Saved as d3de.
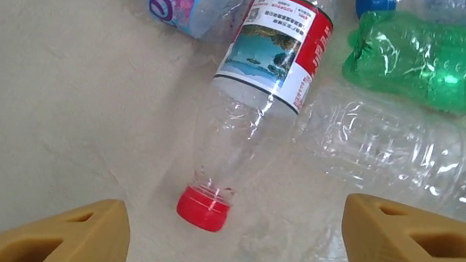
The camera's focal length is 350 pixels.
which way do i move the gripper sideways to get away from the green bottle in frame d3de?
Left
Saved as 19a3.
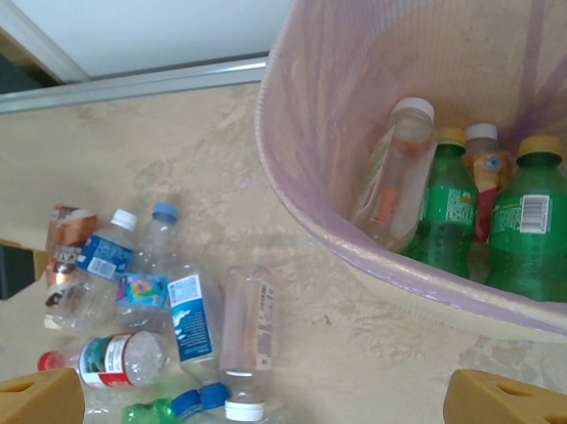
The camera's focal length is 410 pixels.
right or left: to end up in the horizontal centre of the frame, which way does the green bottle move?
Left
